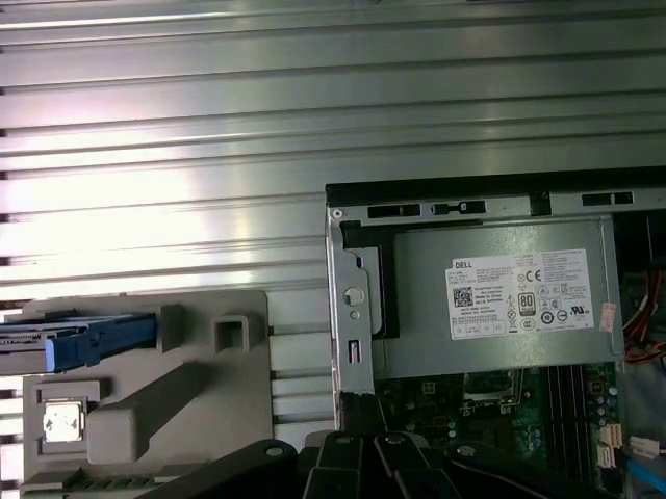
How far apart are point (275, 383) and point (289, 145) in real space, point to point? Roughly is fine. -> 0.22 meters
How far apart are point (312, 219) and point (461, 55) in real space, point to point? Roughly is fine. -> 0.21 meters
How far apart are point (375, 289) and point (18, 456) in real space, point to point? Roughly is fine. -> 0.38 meters
